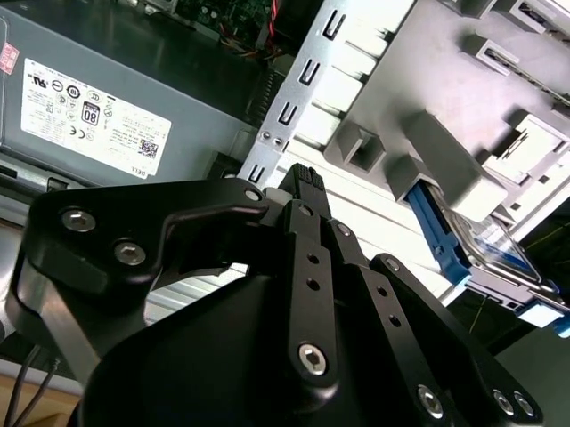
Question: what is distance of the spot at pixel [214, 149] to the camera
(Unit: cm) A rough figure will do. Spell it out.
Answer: twenty centimetres

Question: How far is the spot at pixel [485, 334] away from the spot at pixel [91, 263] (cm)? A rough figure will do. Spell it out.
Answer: two hundred six centimetres

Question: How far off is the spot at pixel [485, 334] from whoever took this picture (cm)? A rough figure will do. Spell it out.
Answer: one hundred seventy-four centimetres

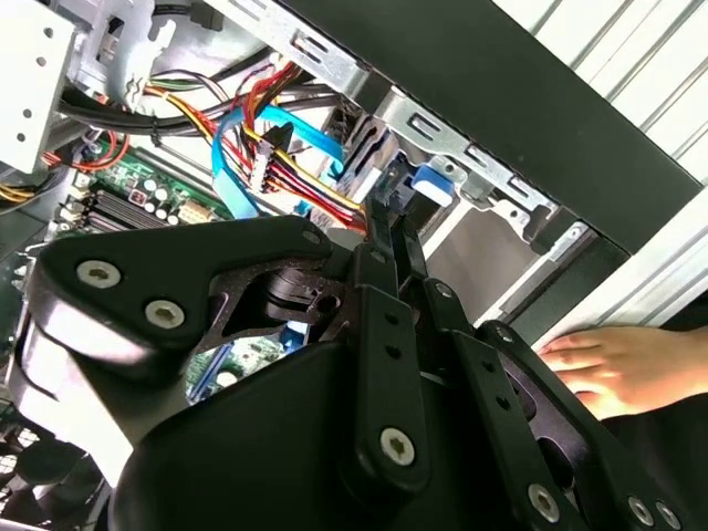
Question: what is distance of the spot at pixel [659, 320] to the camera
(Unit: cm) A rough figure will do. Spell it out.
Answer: forty-three centimetres

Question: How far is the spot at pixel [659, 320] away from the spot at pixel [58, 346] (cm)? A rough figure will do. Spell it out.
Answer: fifty centimetres

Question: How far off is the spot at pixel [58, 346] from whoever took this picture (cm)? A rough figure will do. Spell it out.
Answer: seven centimetres

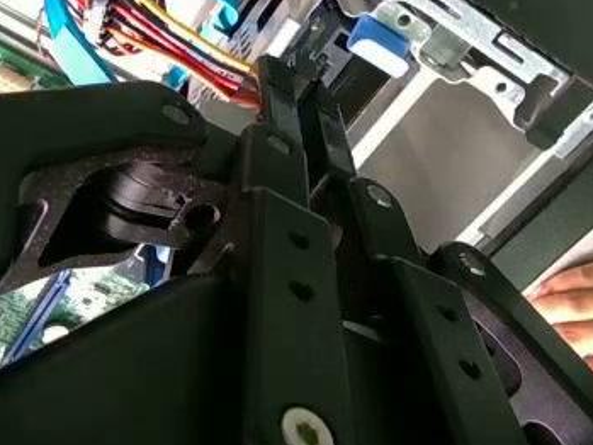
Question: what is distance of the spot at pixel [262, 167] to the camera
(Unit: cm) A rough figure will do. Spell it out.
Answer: twelve centimetres

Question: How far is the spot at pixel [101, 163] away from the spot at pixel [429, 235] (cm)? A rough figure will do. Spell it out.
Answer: eighteen centimetres

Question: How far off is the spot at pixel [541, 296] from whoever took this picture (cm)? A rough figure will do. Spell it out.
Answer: forty-six centimetres

